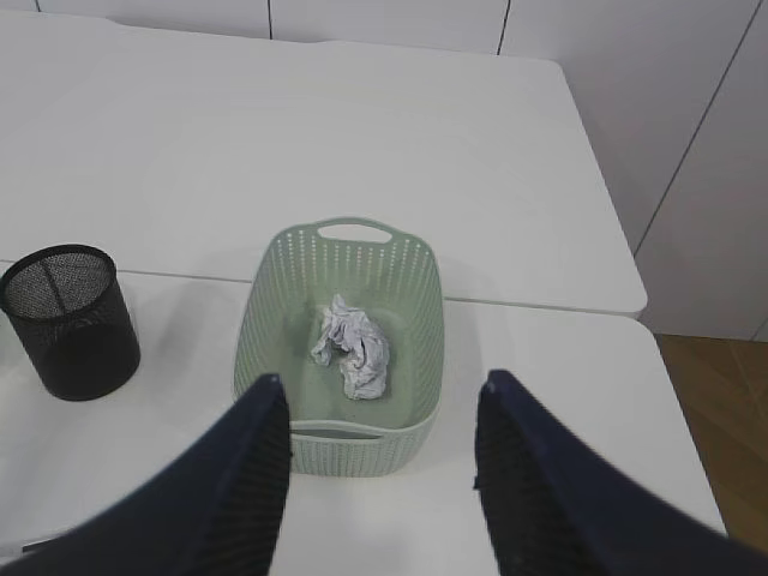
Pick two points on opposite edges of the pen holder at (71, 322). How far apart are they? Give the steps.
Physical size: about 12.8 cm
Opposite edges: (45, 250), (95, 399)
Apparent size = sqrt((95 - 45)^2 + (399 - 250)^2) = 157 px
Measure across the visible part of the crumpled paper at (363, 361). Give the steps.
Physical size: about 7.9 cm
Opposite edges: (324, 319), (387, 387)
Apparent size = sqrt((387 - 324)^2 + (387 - 319)^2) = 93 px
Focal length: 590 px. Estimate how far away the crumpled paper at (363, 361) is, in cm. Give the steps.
Distance from the camera = focal length * physical size / apparent size = 590 * 7.9 / 93 = 50.1 cm
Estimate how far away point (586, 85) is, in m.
1.070
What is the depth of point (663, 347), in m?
1.463
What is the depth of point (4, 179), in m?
0.701
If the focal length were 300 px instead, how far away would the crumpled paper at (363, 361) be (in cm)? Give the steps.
Distance from the camera = focal length * physical size / apparent size = 300 * 7.9 / 93 = 25.5 cm
